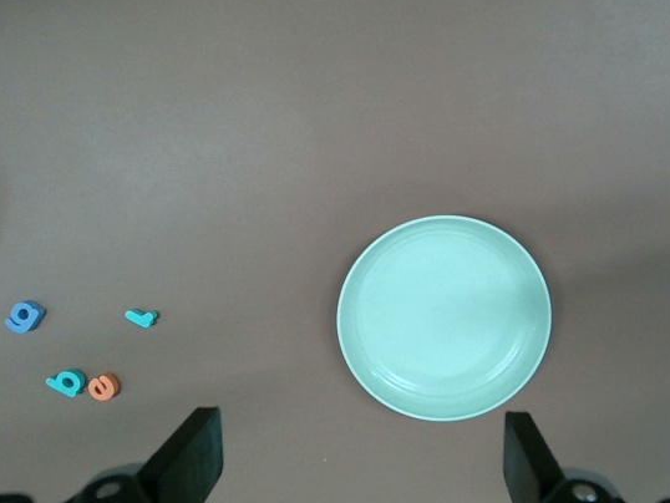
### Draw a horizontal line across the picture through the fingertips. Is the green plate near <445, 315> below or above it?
above

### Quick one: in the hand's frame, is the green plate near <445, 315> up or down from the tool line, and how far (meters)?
down 0.042 m

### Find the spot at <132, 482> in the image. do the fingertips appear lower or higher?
higher

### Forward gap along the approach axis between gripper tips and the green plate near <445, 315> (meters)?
0.297 m

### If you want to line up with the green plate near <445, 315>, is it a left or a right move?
right

